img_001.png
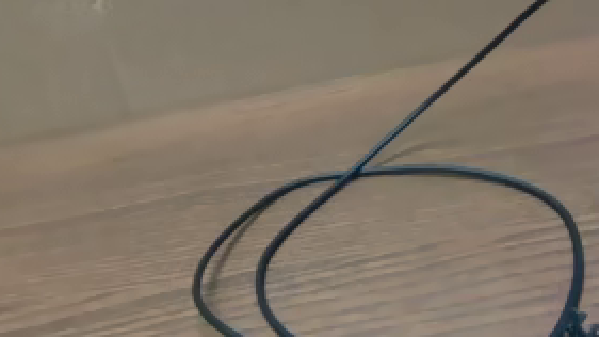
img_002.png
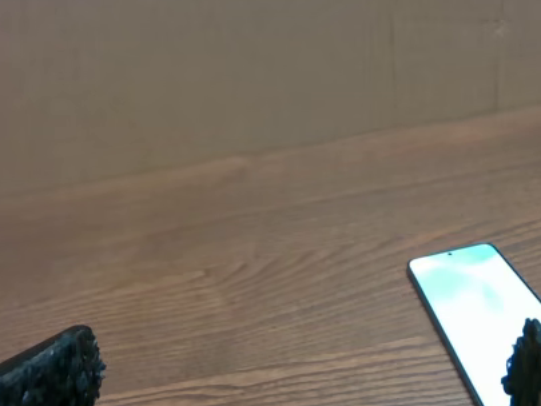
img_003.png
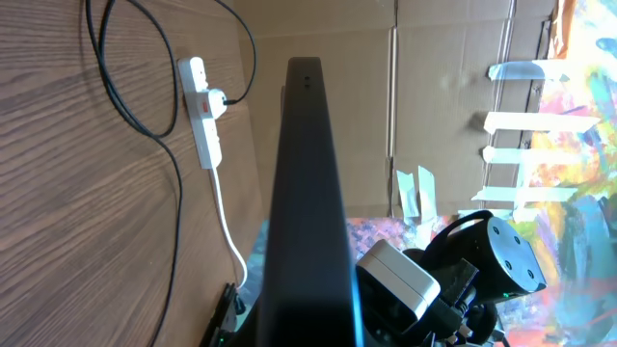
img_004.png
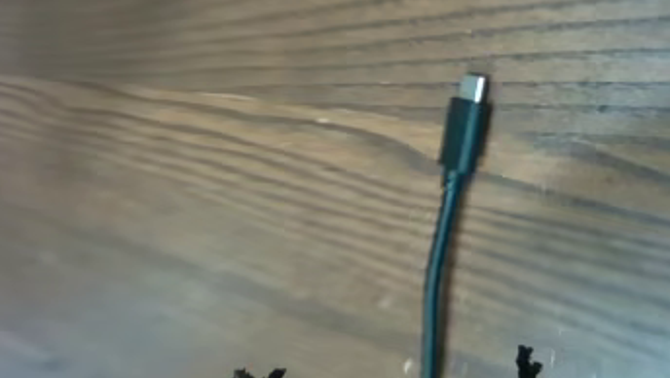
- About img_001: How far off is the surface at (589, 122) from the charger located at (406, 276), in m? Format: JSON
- {"answer_m": 0.195}
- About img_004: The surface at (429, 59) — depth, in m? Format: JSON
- {"answer_m": 0.185}
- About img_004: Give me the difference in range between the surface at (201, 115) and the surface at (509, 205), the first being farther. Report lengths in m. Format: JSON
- {"answer_m": 0.077}
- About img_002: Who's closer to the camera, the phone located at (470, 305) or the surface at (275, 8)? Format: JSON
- {"answer": "phone located at (470, 305)"}
